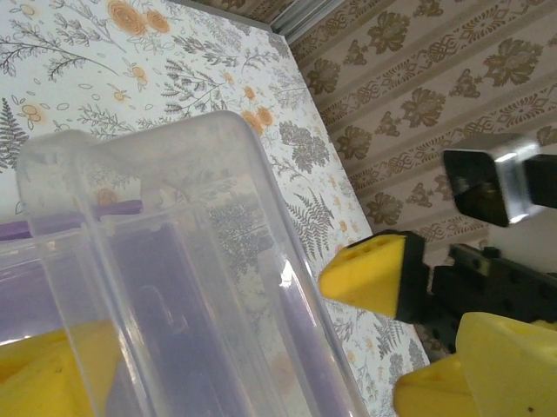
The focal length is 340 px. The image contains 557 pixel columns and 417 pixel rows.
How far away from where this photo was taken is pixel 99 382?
8.6cm

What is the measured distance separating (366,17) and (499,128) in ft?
0.944

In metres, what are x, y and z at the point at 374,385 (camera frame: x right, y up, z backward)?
(0.129, -0.245, -0.468)

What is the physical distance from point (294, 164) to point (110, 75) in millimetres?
267

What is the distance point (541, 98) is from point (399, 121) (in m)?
0.202

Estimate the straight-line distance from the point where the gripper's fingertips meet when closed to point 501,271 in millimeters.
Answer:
138

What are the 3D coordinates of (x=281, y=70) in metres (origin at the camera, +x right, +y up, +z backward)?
(0.000, 0.235, -0.573)

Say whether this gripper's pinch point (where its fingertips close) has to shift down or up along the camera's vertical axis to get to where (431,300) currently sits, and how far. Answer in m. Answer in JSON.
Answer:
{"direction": "down", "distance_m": 0.027}

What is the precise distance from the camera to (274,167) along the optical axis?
1.520 feet

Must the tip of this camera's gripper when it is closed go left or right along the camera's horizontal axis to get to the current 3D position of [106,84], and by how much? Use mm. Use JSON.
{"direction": "left", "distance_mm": 162}

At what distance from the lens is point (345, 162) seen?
67.4cm

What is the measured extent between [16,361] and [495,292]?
19.9 cm

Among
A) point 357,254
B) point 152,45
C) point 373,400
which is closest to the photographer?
point 357,254

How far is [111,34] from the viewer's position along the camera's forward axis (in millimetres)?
331

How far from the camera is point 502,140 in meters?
0.159

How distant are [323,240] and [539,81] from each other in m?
0.387

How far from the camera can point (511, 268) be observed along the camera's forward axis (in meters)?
0.169

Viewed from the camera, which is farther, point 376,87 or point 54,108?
point 376,87

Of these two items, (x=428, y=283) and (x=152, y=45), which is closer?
(x=428, y=283)

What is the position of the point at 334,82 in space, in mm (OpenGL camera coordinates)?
(101, 241, -644)

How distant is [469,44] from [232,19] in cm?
36.9

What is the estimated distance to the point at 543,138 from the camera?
1.636ft

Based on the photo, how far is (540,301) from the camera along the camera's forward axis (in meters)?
0.152

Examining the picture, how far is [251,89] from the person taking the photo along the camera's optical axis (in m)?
0.485

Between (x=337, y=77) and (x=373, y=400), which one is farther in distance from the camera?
(x=337, y=77)

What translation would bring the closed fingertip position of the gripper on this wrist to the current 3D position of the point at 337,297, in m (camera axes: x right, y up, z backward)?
(0.034, -0.023, -0.125)

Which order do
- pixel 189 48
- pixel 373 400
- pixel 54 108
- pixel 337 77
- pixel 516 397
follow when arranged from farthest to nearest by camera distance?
pixel 337 77 > pixel 373 400 > pixel 189 48 > pixel 54 108 > pixel 516 397
